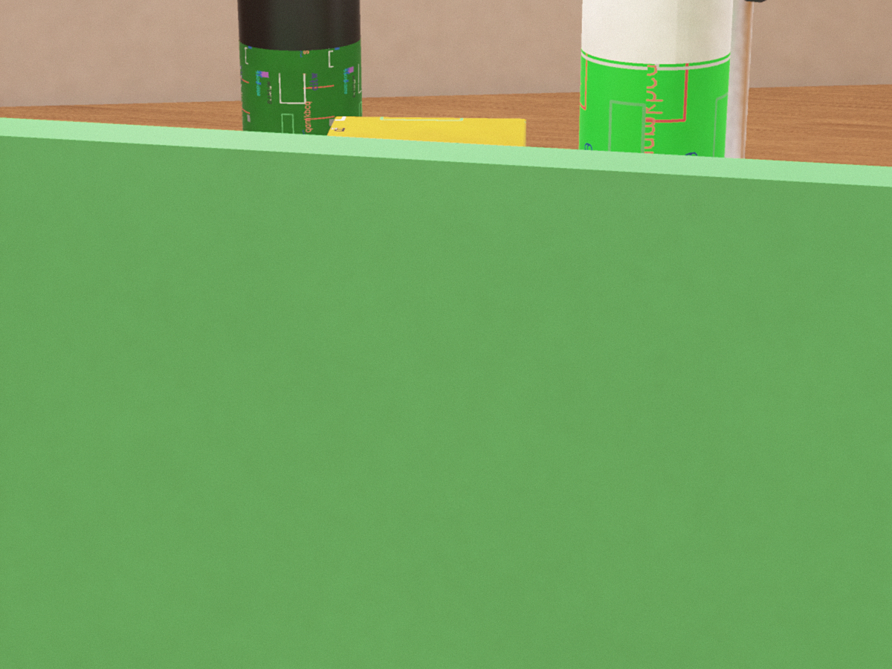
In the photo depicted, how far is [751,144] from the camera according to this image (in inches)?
159.84

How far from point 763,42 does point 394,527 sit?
4.194m

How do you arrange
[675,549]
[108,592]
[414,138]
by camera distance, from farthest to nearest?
[414,138] → [108,592] → [675,549]

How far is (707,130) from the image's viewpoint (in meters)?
1.052

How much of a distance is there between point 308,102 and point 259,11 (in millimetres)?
62

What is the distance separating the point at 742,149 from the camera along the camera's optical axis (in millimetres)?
1249

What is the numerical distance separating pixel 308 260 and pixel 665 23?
0.561 m

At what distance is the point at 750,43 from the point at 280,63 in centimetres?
33.7

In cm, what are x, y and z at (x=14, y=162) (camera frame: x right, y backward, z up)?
(-12.4, -51.6, 4.9)

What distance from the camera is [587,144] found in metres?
1.072

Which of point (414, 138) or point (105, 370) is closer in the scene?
point (105, 370)

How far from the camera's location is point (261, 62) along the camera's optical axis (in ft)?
3.603

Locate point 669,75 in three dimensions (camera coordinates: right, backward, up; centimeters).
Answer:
(12.8, -103.0, 14.8)

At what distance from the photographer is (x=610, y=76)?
3.417 feet

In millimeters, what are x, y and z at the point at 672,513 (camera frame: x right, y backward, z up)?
(64, -508, -50)

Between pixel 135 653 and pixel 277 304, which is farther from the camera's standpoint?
pixel 135 653

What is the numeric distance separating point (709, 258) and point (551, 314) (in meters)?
0.046

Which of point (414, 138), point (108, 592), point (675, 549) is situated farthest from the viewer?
point (414, 138)

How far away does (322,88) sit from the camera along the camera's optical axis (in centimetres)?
110.0

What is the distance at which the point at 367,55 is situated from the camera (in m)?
4.468

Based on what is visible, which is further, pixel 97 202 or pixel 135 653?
pixel 135 653

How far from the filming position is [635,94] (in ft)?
3.402

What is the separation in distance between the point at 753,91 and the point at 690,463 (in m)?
4.178
